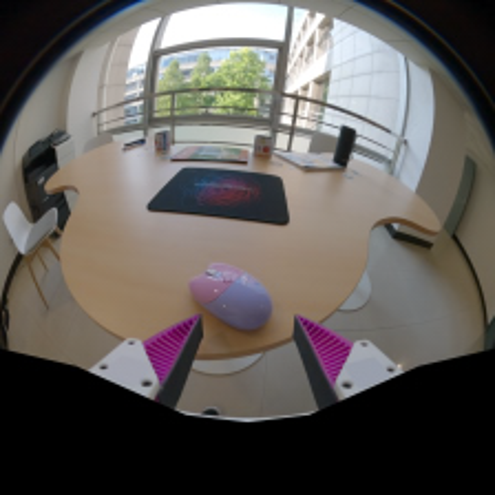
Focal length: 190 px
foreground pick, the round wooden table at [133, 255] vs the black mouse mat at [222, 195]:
the round wooden table
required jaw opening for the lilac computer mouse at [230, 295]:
2.3 in
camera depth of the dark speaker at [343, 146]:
29.2 in
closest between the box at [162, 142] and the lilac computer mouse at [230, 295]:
the lilac computer mouse
